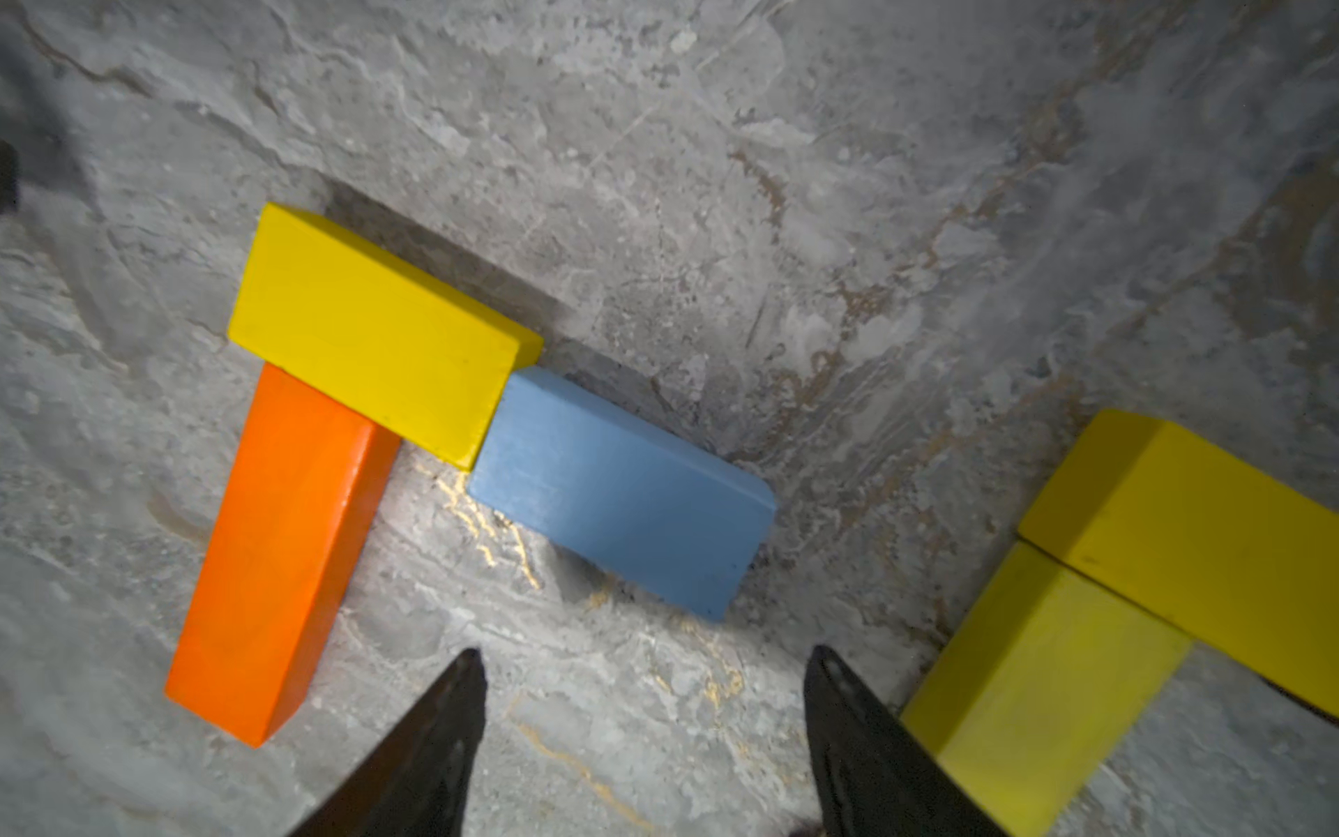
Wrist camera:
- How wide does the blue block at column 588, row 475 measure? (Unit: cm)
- 3.0 cm
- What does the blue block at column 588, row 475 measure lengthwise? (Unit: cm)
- 5.9 cm
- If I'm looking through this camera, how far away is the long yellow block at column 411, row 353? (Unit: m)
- 0.098 m
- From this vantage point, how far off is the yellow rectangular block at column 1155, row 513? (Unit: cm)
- 8.6 cm
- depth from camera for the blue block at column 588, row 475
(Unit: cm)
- 9.7 cm
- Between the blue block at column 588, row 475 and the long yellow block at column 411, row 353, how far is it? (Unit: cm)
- 4.4 cm
